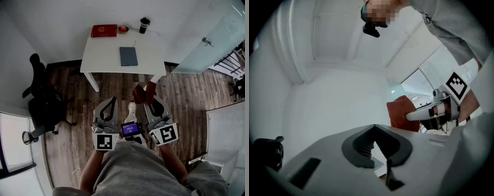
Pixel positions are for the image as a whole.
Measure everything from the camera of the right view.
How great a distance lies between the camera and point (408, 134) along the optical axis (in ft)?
0.217

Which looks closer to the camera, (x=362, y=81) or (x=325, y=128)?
(x=325, y=128)

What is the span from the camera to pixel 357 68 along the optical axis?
59.86 inches

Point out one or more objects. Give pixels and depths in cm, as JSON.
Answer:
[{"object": "cloth", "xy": [402, 113], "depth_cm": 14.5}]

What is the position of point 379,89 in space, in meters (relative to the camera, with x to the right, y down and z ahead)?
(0.176, -0.229, 1.511)

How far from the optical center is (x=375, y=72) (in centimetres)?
177.9

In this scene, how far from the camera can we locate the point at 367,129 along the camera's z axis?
0.302ft

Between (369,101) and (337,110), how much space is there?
0.658 meters

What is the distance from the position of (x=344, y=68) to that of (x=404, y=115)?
166.6 cm

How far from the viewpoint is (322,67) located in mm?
1058

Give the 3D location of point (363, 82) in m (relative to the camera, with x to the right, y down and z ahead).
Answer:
(-0.205, -0.374, 1.390)

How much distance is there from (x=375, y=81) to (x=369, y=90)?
0.404 metres

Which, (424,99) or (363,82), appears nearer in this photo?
(363,82)

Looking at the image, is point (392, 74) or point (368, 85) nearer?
point (368, 85)

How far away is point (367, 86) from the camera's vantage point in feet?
4.547

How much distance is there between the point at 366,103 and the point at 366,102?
3.2 cm

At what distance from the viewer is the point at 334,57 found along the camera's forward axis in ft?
4.205

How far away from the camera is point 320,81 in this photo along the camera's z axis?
0.925m
